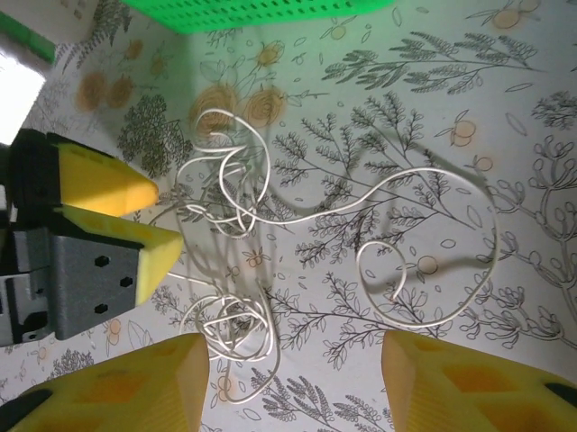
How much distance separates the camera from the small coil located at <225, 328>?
About 20.7 centimetres
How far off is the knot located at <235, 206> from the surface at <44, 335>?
About 11.7 centimetres
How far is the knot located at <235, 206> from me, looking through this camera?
About 22.1 centimetres
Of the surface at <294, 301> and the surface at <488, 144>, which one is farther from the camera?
The surface at <294, 301>
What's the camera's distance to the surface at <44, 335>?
About 16.0 centimetres
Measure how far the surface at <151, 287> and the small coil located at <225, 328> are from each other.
About 5.5 centimetres
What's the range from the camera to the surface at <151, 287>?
About 17.4 centimetres
